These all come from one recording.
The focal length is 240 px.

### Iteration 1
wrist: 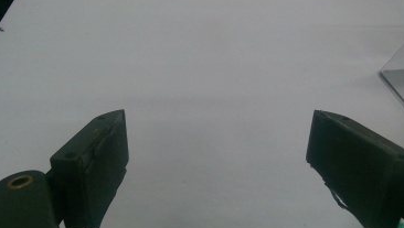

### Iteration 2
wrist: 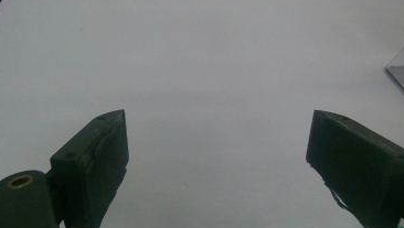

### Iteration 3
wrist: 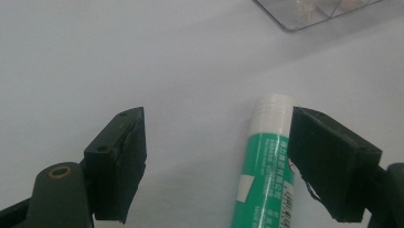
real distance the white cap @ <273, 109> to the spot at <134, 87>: 91 millimeters
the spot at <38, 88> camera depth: 158 millimeters
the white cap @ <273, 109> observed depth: 127 millimeters
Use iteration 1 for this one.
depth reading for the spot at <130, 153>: 152 millimeters
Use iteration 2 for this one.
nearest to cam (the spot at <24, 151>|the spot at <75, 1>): the spot at <24, 151>
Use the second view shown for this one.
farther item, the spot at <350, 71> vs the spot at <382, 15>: the spot at <382, 15>
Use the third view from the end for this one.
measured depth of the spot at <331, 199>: 148 millimeters
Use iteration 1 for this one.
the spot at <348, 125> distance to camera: 85 millimeters
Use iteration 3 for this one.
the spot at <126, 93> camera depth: 159 millimeters
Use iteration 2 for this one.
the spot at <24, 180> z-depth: 58 millimeters
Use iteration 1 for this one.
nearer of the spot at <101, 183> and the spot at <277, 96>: the spot at <101, 183>
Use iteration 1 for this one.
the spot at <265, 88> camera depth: 202 millimeters
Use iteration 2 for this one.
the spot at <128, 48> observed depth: 204 millimeters
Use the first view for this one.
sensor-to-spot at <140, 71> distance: 199 millimeters
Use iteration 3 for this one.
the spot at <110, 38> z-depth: 187 millimeters
